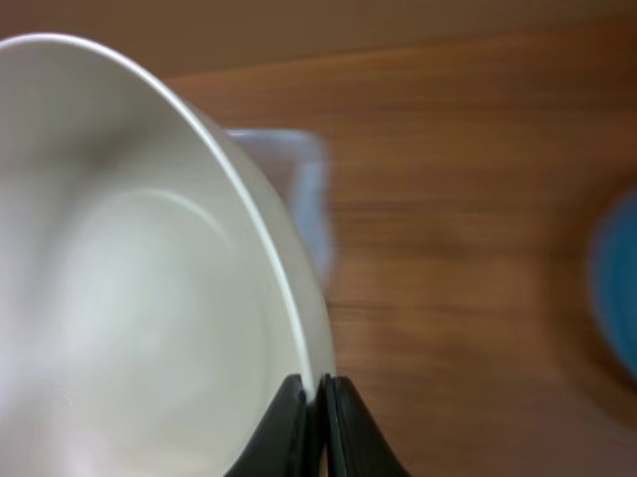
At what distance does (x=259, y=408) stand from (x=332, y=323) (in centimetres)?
25.3

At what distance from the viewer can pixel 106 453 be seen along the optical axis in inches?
5.92

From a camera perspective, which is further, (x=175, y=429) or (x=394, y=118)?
(x=394, y=118)

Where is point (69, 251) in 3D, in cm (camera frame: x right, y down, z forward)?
(-8.9, 0.5, 15.5)

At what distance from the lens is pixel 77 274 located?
0.155 meters

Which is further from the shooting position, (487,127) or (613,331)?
(487,127)

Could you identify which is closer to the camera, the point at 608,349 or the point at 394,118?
the point at 608,349

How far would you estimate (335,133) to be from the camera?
1.579 ft

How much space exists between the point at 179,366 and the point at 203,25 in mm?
499

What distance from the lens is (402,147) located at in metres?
0.450

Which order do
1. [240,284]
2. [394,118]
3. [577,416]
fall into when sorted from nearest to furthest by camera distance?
[240,284] < [577,416] < [394,118]

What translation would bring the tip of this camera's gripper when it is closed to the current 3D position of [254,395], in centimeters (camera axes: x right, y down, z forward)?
(-2.1, 1.4, 3.7)

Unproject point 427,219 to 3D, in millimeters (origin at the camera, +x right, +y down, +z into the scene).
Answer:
(104, -18, 406)

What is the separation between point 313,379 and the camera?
0.083m

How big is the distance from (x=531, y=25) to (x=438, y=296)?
1.129 feet

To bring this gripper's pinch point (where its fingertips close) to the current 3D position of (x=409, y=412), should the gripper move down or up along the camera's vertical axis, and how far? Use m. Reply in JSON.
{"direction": "down", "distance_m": 0.102}

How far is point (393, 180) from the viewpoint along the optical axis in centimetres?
43.5

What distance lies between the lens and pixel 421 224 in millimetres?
406

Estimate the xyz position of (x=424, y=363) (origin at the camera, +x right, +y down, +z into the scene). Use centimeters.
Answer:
(8.6, 10.2, 34.9)

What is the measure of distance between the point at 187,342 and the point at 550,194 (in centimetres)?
36.3

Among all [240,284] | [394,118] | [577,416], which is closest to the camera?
[240,284]

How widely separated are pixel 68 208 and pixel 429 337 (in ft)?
0.945

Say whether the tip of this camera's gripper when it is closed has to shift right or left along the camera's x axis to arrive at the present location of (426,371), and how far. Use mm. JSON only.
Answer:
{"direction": "right", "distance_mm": 86}

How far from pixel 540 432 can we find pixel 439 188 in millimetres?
224

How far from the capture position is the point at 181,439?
14.2 cm

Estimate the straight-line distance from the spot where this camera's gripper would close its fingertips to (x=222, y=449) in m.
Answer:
0.062

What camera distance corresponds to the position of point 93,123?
5.60 inches
